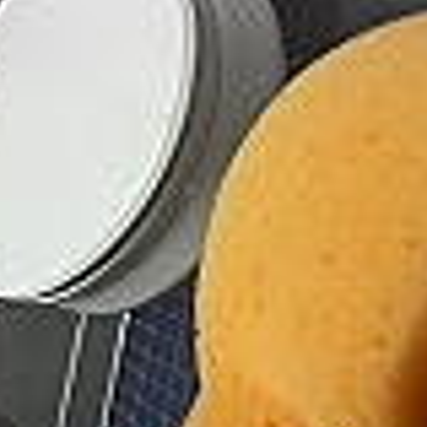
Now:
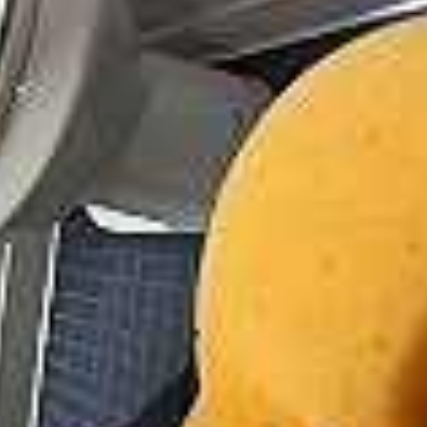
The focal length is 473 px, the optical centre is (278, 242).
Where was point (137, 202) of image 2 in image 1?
hidden
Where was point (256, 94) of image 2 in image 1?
hidden
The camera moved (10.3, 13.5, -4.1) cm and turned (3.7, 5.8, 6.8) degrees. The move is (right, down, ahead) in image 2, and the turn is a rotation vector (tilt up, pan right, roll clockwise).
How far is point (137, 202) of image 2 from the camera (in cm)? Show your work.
In image 1: hidden, so can't triangulate
Depth by eye ≈ 65.8 cm
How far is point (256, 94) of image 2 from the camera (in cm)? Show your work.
In image 1: hidden, so can't triangulate
Depth by eye ≈ 71.3 cm
